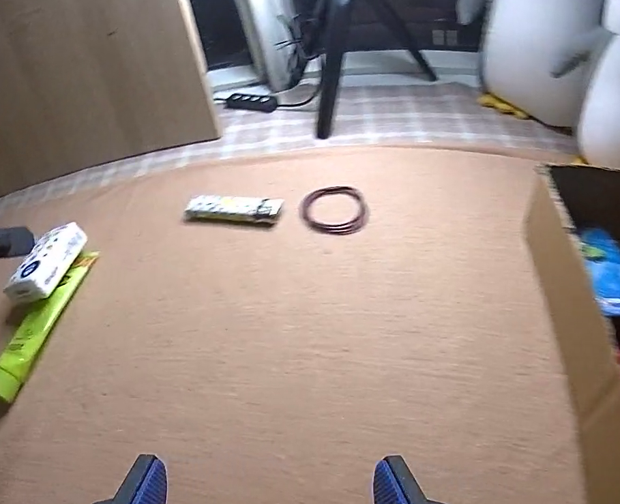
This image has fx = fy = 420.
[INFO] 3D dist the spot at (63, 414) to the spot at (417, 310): 0.256 m
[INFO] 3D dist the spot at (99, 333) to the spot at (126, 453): 0.105 m
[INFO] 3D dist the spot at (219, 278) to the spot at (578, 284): 0.241 m
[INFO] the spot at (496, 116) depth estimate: 0.425 m
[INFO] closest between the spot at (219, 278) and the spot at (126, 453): the spot at (126, 453)
